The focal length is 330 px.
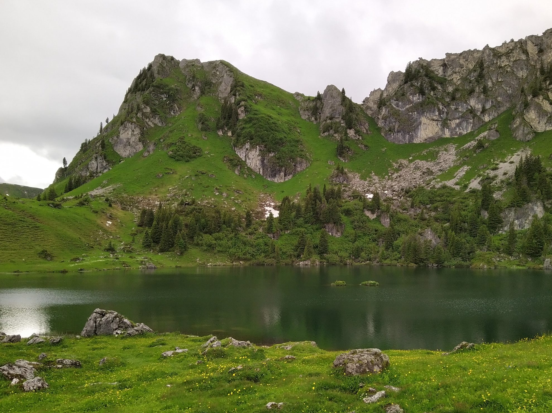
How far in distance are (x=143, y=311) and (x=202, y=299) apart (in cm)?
1428

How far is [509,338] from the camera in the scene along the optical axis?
134ft

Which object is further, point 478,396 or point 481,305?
point 481,305

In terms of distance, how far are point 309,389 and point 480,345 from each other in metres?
22.2

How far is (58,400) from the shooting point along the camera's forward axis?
67.9 feet

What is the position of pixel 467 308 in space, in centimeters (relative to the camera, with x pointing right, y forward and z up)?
(3694, 6019, -1997)

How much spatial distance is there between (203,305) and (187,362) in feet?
136

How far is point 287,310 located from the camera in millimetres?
65050

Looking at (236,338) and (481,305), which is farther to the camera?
(481,305)

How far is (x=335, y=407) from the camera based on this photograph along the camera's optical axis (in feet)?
55.1

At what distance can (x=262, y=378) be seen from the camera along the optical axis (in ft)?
73.6

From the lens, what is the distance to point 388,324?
52087mm

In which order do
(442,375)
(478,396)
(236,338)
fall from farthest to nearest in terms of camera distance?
(236,338) → (442,375) → (478,396)

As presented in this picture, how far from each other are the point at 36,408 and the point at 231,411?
11.5m

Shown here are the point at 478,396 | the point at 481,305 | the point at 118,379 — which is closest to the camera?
the point at 478,396

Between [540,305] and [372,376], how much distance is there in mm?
61155

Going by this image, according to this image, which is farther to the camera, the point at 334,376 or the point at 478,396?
the point at 334,376

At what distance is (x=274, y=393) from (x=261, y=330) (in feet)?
106

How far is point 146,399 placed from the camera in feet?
66.6

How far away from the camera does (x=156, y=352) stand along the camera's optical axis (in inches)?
1349

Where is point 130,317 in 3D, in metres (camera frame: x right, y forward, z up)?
(-25.45, 59.72, -20.03)

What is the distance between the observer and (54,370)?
86.4ft

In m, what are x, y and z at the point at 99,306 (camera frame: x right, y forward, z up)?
(-34.84, 67.89, -20.48)
